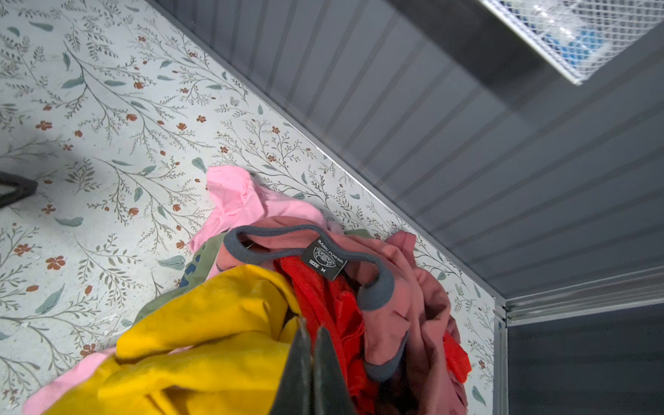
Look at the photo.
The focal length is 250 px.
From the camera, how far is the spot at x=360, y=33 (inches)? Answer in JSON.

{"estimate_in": 16.9}

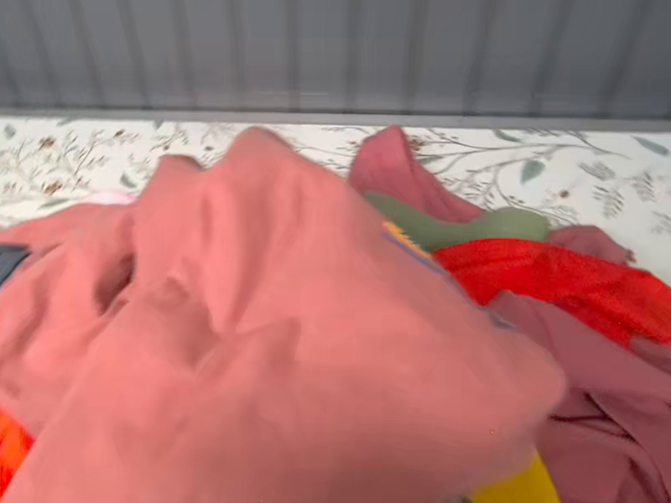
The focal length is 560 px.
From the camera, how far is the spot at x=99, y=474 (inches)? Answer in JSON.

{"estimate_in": 7.8}

